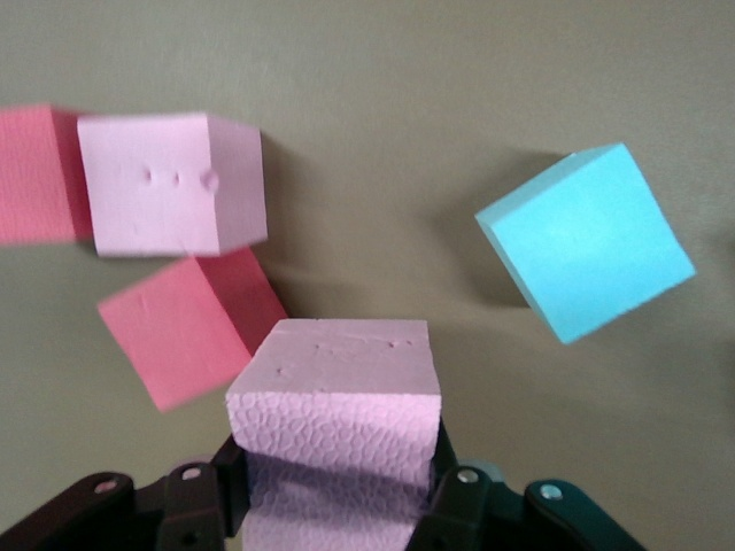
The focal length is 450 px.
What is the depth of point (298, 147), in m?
0.243
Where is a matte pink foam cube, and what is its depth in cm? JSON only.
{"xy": [190, 326], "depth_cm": 20.8}
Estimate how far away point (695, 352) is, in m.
0.238
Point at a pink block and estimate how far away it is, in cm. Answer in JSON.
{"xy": [175, 180], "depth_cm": 19.5}
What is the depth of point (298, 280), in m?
0.259
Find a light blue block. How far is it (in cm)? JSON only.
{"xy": [582, 238], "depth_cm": 17.8}
